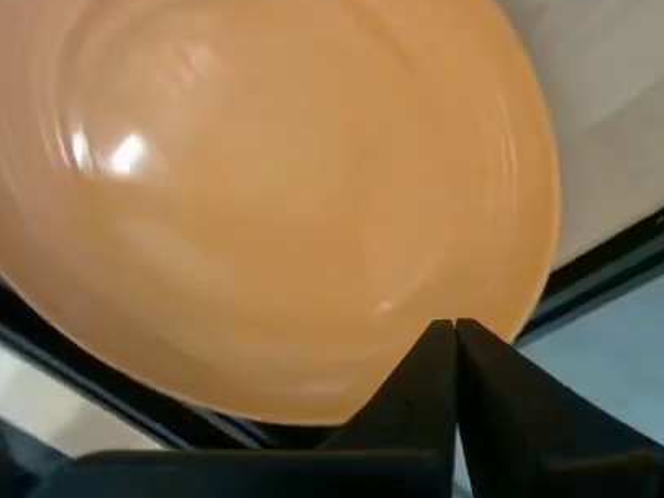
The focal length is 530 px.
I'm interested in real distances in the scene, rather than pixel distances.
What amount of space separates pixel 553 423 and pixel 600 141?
0.546 feet

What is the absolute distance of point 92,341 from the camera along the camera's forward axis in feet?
0.902

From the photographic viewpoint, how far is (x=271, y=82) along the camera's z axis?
21.0 cm

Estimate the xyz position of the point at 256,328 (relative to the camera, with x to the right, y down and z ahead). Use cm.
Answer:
(-3.6, 3.9, 26.8)

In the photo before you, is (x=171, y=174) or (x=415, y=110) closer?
(x=415, y=110)

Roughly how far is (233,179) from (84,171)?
0.217 feet

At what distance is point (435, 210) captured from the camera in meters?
0.217

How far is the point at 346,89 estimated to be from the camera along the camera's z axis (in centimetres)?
20.3

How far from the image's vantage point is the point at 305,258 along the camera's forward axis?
0.255 metres

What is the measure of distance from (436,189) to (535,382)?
0.147 metres

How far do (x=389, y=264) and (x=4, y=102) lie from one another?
170 mm

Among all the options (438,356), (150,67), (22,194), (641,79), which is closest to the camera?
(438,356)

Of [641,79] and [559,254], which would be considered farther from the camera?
[559,254]

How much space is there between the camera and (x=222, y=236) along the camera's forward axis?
0.260m

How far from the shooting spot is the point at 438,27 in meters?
0.175

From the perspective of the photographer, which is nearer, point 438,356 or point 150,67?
point 438,356

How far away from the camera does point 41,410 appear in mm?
367

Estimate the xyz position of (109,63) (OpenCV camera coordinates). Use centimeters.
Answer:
(-8.6, -7.3, 21.9)

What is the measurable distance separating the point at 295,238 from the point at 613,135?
5.62 inches

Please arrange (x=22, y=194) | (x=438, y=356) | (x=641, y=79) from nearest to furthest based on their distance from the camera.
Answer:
1. (x=438, y=356)
2. (x=641, y=79)
3. (x=22, y=194)

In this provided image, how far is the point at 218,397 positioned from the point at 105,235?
0.330ft

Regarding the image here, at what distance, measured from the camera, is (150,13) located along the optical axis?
0.670ft

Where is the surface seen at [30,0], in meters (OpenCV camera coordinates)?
(-0.108, -0.090, 0.206)
